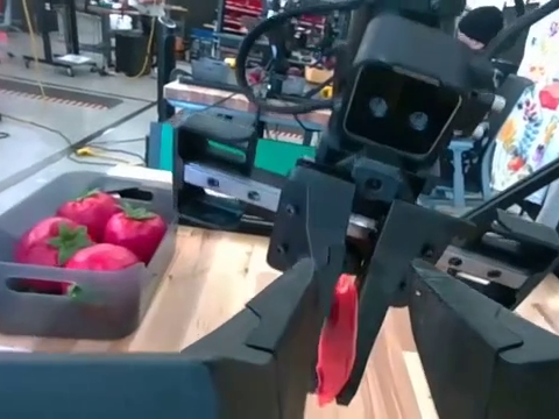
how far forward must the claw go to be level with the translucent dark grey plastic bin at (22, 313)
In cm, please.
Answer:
17.0
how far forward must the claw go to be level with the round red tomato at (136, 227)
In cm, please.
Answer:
27.8
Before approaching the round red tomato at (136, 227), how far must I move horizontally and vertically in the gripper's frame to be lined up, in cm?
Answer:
left: 22.2; down: 9.8
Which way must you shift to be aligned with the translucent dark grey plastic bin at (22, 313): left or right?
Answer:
left
